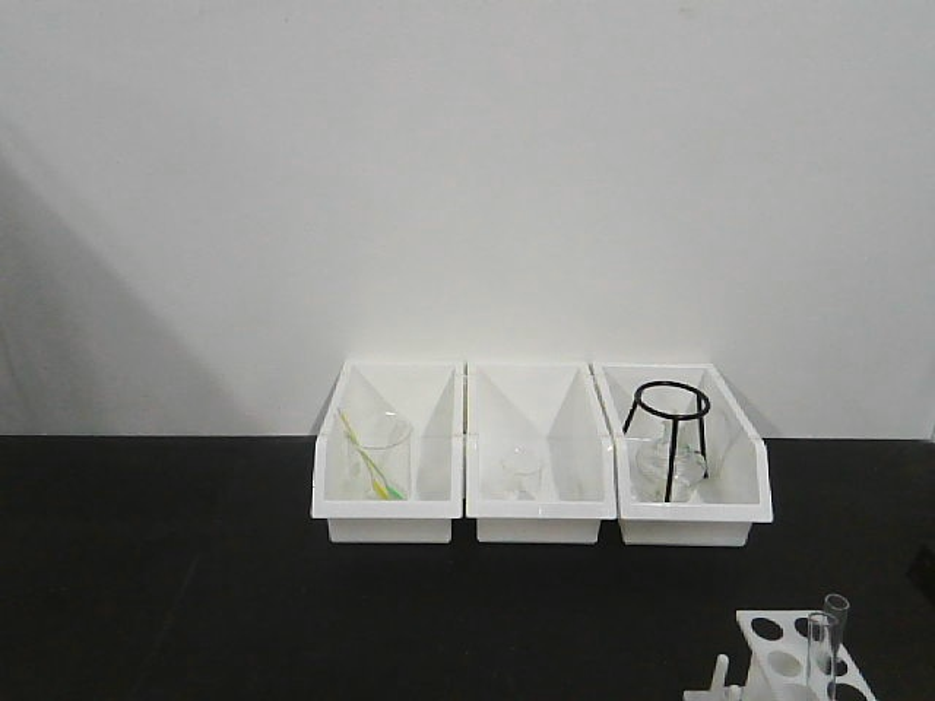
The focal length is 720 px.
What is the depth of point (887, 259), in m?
0.861
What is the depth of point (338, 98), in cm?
79.0
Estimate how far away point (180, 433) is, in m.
0.968
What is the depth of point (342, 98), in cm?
79.0
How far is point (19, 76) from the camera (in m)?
0.775
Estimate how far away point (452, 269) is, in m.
0.873
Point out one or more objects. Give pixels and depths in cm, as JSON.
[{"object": "clear glass flask", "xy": [652, 476], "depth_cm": 84.4}, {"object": "black wire tripod stand", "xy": [666, 381], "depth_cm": 91.1}, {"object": "small clear glass beaker", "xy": [520, 475], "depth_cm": 87.3}]
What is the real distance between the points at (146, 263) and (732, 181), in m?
0.705
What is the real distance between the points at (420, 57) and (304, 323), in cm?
34.4
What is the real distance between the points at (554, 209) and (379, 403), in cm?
33.2
